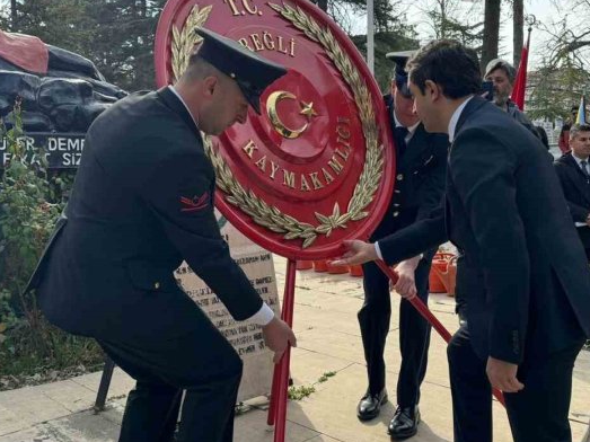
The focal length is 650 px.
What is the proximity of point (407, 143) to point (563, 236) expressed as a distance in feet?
4.35

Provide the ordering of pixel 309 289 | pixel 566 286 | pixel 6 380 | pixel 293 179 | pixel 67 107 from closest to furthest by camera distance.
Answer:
pixel 566 286 → pixel 293 179 → pixel 6 380 → pixel 67 107 → pixel 309 289

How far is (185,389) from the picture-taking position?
2.22 metres

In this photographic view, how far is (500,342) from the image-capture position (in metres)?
1.87

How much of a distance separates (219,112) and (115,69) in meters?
25.4

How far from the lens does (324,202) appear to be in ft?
8.39

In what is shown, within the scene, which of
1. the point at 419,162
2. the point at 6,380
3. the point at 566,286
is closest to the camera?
the point at 566,286

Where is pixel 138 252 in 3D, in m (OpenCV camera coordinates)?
(-0.50, 0.10, 2.05)

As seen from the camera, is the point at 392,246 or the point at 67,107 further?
the point at 67,107

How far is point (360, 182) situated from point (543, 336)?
41.6 inches

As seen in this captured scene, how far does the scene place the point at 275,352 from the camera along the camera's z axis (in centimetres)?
228

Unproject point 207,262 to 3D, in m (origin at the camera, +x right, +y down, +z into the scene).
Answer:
(-0.27, 0.13, 1.97)

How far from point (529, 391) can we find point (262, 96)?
55.7 inches

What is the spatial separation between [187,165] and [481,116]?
0.91 metres

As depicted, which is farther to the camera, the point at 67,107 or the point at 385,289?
the point at 67,107

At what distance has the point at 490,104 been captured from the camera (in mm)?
2068

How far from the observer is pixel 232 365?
7.24 feet

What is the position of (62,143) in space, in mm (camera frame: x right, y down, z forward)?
(-2170, -723, 6075)

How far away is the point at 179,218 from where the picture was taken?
1.93m

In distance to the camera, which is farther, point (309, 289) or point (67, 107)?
point (309, 289)

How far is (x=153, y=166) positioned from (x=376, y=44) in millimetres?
19765

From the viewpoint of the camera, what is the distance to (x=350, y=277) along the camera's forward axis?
8.00 m

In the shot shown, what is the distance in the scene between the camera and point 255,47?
2440 mm
